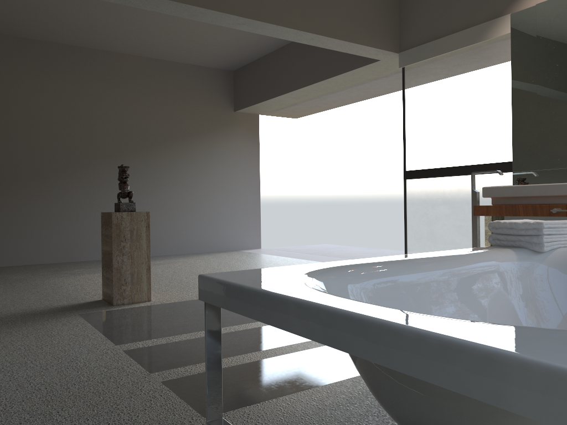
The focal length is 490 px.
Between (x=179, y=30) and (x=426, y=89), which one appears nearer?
(x=179, y=30)

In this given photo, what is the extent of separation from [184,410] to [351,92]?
19.0ft

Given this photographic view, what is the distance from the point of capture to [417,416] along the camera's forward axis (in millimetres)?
1181

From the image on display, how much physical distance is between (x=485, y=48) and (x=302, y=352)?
29.9 ft

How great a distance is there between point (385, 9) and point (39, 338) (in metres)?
4.35

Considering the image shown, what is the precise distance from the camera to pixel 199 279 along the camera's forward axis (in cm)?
159

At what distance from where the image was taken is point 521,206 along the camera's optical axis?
11.8 ft

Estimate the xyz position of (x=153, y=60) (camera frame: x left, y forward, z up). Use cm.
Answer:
(197, 743, 223)

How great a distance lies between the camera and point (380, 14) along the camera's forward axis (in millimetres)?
5017

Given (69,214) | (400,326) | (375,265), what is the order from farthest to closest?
(69,214), (375,265), (400,326)

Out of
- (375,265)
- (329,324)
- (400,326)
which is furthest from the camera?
(375,265)

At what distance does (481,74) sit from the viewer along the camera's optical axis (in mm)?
7033

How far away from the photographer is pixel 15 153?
6397mm

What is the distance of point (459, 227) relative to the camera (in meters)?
7.02

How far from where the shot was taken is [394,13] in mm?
5134

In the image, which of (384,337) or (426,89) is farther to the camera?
(426,89)

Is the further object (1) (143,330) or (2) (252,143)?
(2) (252,143)

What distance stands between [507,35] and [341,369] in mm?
9088

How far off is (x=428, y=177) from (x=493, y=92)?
2706mm

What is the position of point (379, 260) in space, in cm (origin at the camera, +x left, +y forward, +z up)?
(-38, 193, -21)

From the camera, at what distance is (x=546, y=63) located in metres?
3.87

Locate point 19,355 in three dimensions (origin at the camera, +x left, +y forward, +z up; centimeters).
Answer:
(131, 244, -74)

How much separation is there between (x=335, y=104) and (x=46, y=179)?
435 centimetres
